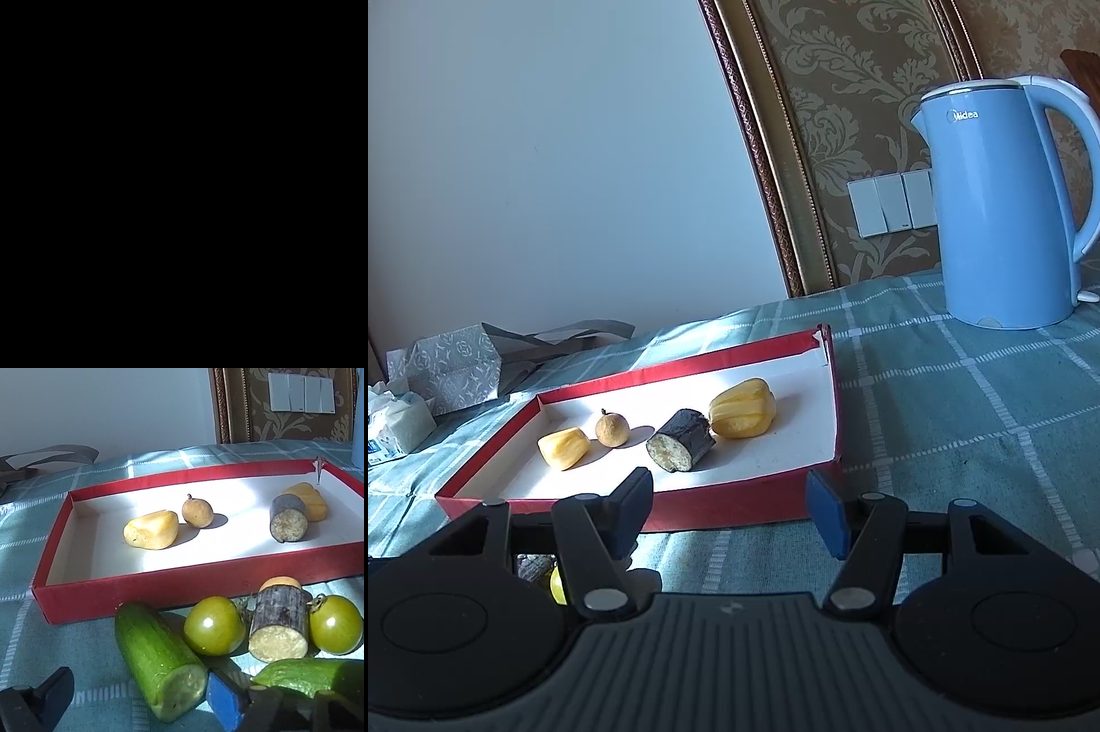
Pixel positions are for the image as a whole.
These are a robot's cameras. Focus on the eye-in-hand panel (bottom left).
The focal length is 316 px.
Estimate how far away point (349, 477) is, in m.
0.27
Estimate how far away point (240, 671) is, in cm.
16.8
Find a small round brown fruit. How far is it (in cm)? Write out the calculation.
Position in the image: (197, 510)
Edges: (191, 526), (203, 499)
Size in pixels = sqrt((203 - 191)**2 + (526 - 499)**2) = 30 px
True size ~ 2.7 cm
Distance from the camera = focal length * true size / size in pixels = 316 * 2.7 / 30 = 28.4 cm
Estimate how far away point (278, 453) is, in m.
0.47
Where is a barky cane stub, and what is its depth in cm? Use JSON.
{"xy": [279, 624], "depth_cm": 14.9}
